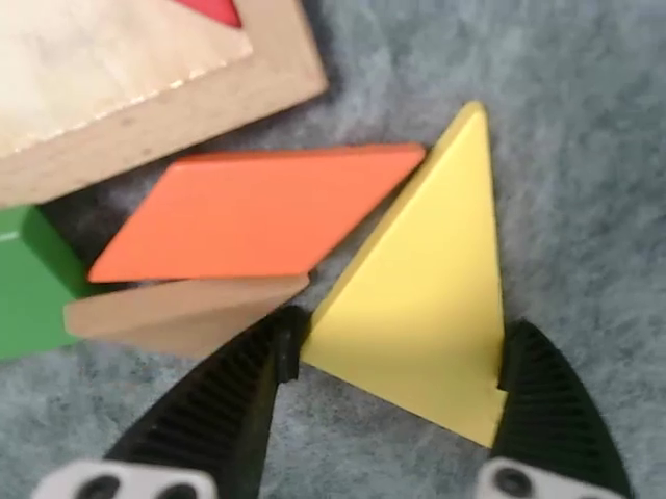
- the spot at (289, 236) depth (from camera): 95 mm.
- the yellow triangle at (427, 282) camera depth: 102 mm.
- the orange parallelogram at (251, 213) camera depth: 92 mm.
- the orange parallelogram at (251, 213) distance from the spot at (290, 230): 8 mm.
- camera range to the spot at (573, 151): 95 mm.
